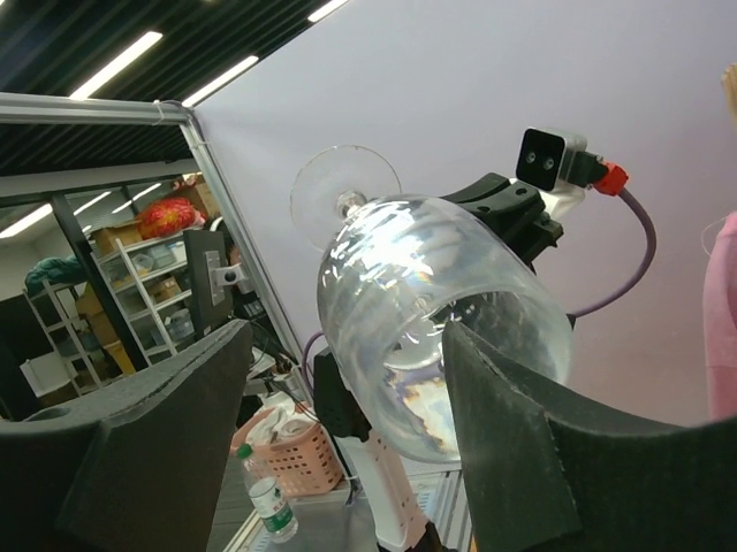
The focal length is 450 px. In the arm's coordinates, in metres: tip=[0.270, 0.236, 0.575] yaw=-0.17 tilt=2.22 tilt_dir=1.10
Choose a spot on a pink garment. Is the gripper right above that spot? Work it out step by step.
Pink garment: pixel (720, 284)
Spot straight below the gripper: (349, 342)
Gap right in the picture: about 0.312 m
Gap up in the picture: about 0.270 m
Picture right, in the arm's axes = (cos(yaw), sin(yaw)) = (cos(-0.17), sin(-0.17)) = (0.986, -0.169)
Picture up, in the arm's axes = (-sin(yaw), cos(yaw)) = (0.169, 0.986)
Move = gap right * picture right + gap up * picture up = 0.312 * (0.986, -0.169) + 0.270 * (0.169, 0.986) = (0.353, 0.213) m
New position = tip + move = (0.270, 0.236) + (0.353, 0.213) = (0.623, 0.449) m
Distance to move = sqrt(0.353^2 + 0.213^2) = 0.412 m
Lined up (within 0.02 m)? 0.412 >= 0.02, so no
